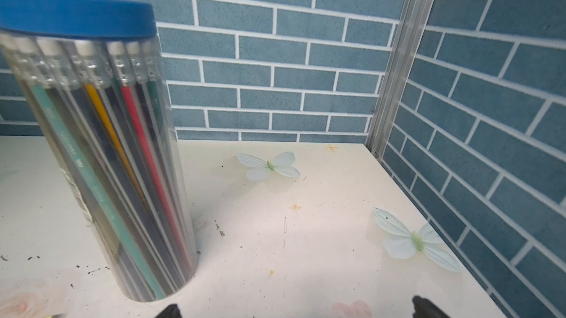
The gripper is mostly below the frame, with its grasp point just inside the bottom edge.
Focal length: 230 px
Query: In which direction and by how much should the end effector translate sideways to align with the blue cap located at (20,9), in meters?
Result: left 0.114
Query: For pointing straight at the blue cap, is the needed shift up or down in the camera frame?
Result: up
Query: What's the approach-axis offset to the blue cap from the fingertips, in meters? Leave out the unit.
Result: 0.052
